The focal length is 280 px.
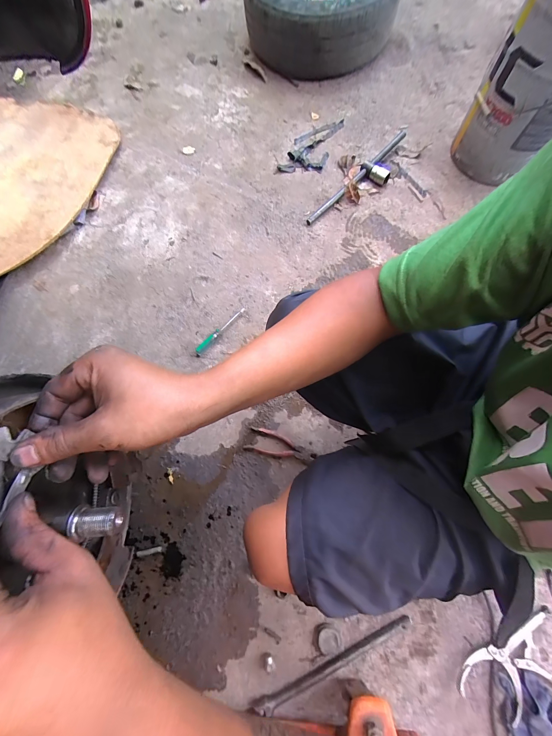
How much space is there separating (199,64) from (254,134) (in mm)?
416

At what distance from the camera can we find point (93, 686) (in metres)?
0.127

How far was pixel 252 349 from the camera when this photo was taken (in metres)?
0.252

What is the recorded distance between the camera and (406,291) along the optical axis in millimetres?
261

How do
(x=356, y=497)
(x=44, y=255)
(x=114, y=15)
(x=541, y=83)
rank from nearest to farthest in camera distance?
(x=356, y=497), (x=541, y=83), (x=44, y=255), (x=114, y=15)

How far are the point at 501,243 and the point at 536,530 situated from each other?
24.2 centimetres

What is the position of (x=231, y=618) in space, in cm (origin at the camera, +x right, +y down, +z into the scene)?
(-9.6, 54.3, 60.8)

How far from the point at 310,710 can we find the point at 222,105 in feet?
5.709

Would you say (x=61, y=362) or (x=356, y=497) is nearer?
(x=356, y=497)

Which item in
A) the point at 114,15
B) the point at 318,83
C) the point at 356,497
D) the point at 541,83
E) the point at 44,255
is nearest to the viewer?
the point at 356,497

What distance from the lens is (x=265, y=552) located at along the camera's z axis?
14.23 inches

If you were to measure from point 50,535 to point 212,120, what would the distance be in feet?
4.339

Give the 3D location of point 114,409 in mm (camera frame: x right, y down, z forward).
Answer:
(-108, 28, 187)

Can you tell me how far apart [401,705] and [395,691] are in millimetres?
22

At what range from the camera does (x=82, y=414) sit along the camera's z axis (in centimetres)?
21.2

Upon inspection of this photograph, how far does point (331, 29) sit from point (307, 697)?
5.972ft

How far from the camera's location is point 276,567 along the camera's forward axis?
0.353m

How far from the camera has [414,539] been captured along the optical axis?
329 mm

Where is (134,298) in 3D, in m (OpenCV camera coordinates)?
(-0.427, -0.209, 0.847)

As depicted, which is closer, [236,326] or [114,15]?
[236,326]

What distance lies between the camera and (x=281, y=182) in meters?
0.942

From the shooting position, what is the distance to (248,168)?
3.210ft

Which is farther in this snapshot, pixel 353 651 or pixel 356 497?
pixel 353 651
